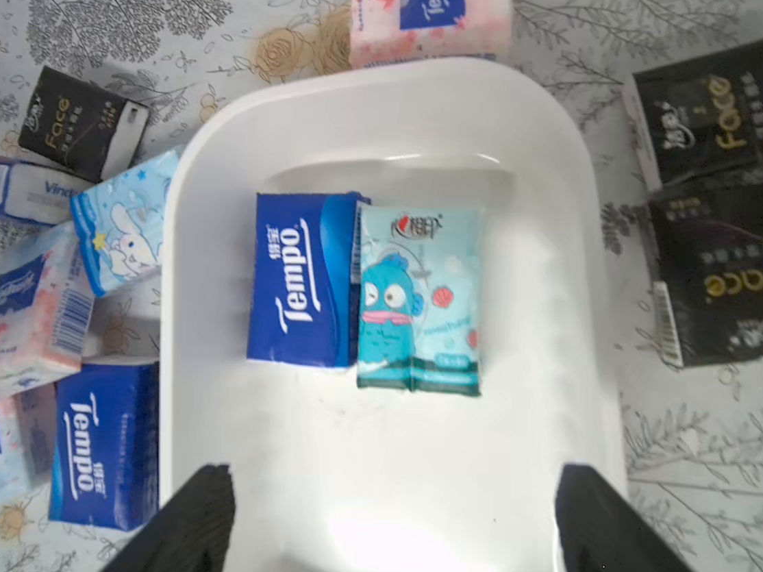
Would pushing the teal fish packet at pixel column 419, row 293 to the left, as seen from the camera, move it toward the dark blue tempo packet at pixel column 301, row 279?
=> yes
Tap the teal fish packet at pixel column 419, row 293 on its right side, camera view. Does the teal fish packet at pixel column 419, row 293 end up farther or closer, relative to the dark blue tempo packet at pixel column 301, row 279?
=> closer
